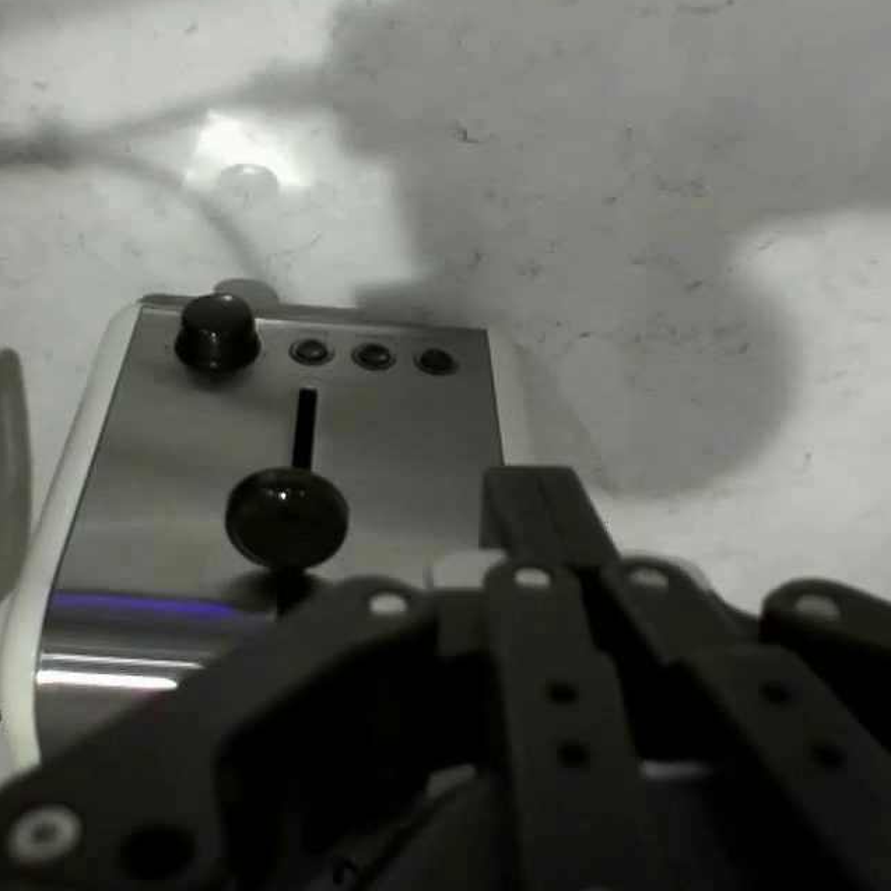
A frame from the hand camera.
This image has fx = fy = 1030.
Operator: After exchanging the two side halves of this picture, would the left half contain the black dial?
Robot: no
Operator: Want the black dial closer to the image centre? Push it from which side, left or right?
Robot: left
